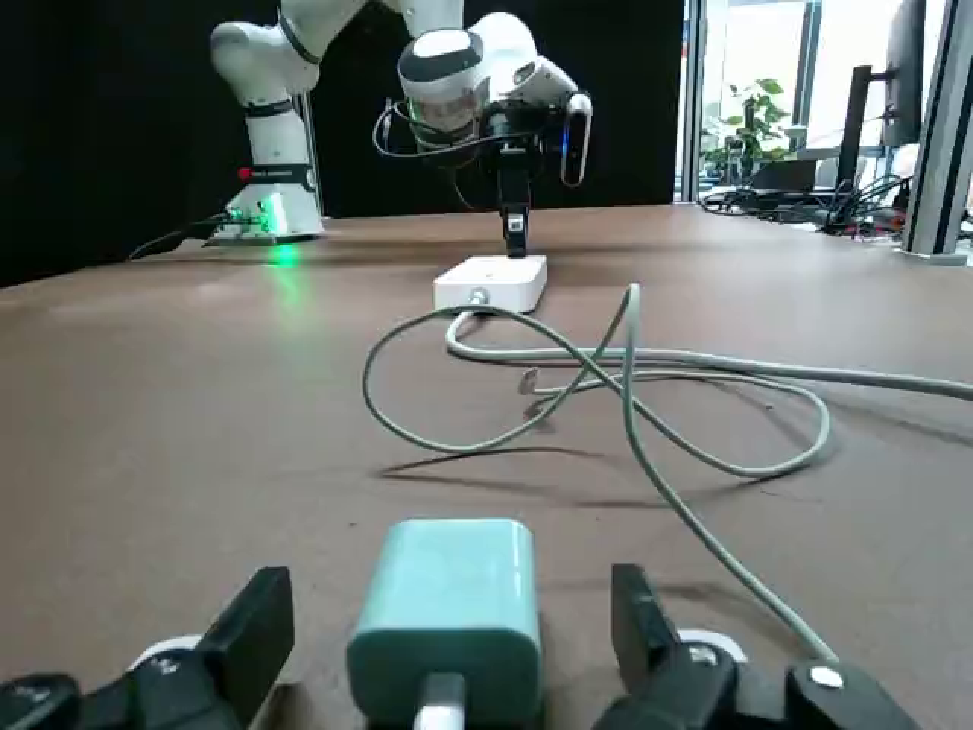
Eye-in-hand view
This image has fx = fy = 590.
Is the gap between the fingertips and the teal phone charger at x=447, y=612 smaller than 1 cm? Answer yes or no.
no
